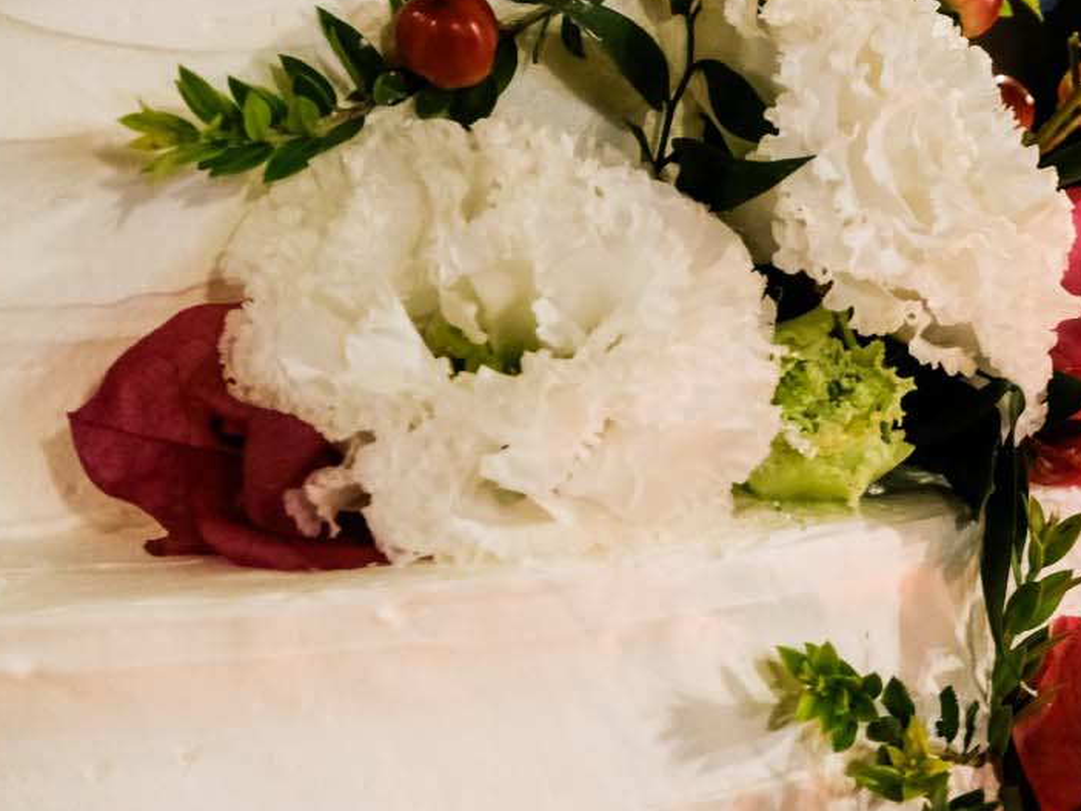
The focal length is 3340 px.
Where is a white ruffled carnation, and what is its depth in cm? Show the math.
Location: (524, 327)
Edge pixels: (231, 250), (779, 427)
Size in pixels = sqrt((779 - 231)^2 + (427 - 250)^2) = 576 px
Real size: about 6.5 cm
Distance = focal length * real size / size in pixels = 3340 * 6.5 / 576 = 37.7 cm
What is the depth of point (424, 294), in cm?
38.0
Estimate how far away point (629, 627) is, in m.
0.376
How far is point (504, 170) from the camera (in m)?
0.380
